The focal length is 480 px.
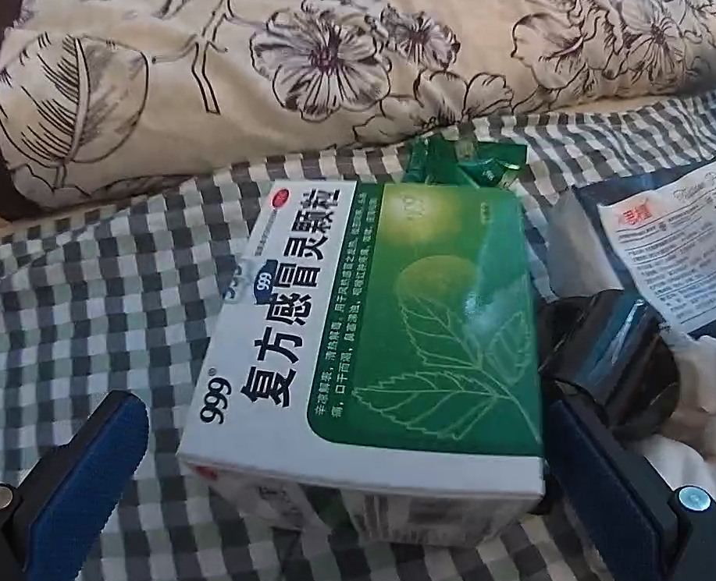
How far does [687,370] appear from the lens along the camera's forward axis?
0.13 meters

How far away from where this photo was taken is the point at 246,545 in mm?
147

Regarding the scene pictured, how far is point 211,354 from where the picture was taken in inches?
4.18

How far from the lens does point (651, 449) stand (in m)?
0.13

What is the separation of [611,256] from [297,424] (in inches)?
5.38

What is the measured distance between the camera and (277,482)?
0.09m

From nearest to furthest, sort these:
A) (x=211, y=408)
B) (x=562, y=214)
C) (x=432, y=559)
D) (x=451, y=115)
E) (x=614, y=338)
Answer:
(x=211, y=408), (x=614, y=338), (x=432, y=559), (x=562, y=214), (x=451, y=115)

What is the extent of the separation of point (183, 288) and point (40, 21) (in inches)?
9.24

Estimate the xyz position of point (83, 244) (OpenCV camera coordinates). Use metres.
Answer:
(-0.135, -0.021, 0.210)

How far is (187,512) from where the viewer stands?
6.03 inches

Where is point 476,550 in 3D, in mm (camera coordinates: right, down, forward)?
(41, 89, 145)

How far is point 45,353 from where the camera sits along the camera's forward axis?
187 millimetres

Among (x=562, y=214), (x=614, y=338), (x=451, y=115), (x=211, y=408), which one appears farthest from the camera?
(x=451, y=115)

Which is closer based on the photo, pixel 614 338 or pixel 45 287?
pixel 614 338

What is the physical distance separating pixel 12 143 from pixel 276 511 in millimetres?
217

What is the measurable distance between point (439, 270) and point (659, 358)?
7.6 centimetres

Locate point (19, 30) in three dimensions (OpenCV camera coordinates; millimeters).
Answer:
(-206, -155, 207)

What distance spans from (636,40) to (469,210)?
0.28 m

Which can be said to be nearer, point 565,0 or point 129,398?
point 129,398

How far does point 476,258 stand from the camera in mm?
121

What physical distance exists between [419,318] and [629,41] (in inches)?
12.41

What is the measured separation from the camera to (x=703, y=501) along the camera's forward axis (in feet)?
0.21

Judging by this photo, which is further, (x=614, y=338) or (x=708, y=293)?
(x=708, y=293)
